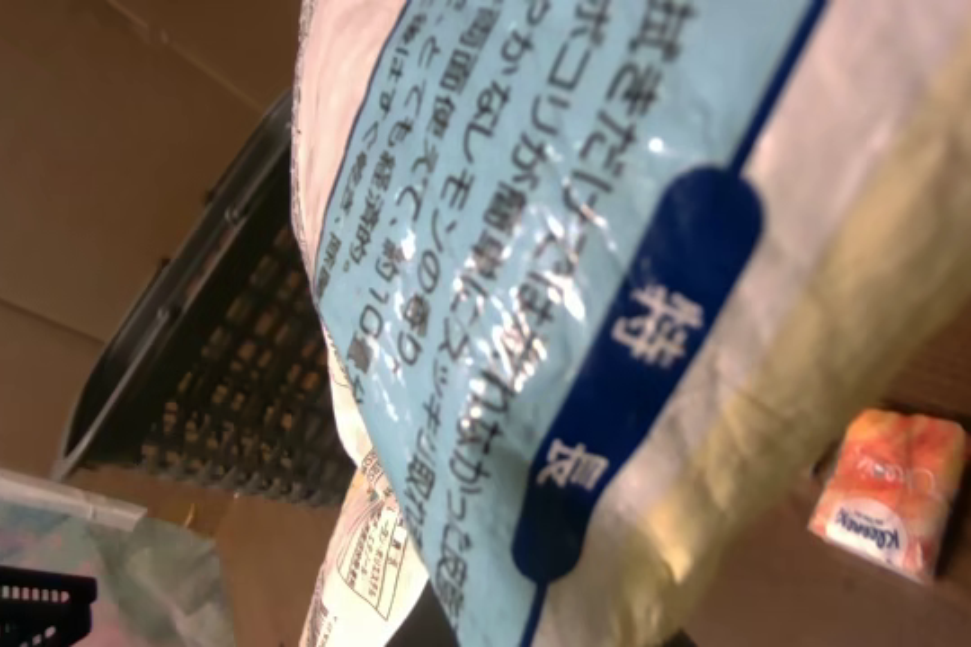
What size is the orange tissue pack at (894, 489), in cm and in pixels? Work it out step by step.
Real size ≈ 7.5 cm
Endpoints: (868, 558), (923, 414)
Apparent size = √((923 − 868)² + (558 − 414)²) = 154 px
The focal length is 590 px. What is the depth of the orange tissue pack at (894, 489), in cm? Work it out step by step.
Depth = focal length × real size / apparent size = 590 × 7.5 / 154 = 28.7 cm
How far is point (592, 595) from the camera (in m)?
0.060
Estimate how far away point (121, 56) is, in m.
0.736
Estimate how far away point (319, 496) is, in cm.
58.4
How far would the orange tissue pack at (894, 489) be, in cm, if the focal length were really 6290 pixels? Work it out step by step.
Depth = focal length × real size / apparent size = 6290 × 7.5 / 154 = 306.3 cm
